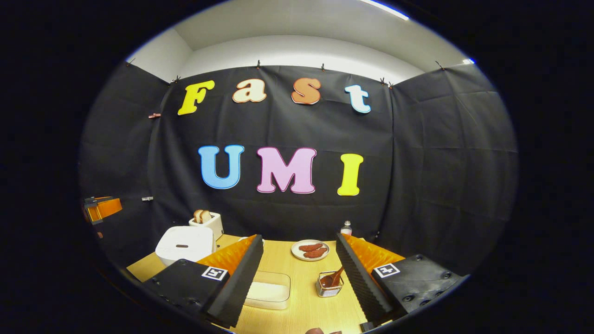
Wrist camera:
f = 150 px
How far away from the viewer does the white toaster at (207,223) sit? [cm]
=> It's roughly 64cm from the lens.
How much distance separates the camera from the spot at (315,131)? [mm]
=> Looks like 902mm.
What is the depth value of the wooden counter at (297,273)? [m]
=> Approximately 0.50m.
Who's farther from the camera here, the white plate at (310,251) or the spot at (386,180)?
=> The spot at (386,180) lies farther out.
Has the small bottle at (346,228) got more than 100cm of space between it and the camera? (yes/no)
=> no
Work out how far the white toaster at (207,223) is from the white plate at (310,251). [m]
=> Estimated: 0.57m.
